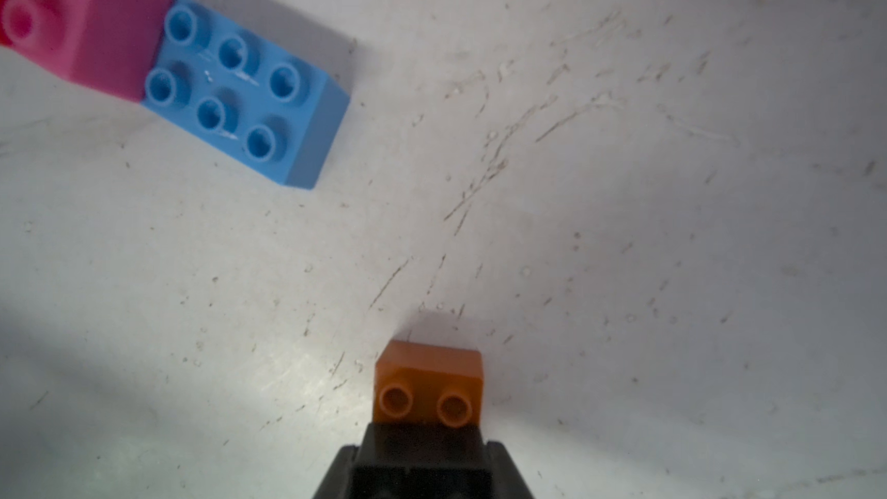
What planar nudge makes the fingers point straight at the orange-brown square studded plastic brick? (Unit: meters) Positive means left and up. (-0.002, 0.018)
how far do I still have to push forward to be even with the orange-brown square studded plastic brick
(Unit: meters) 0.011
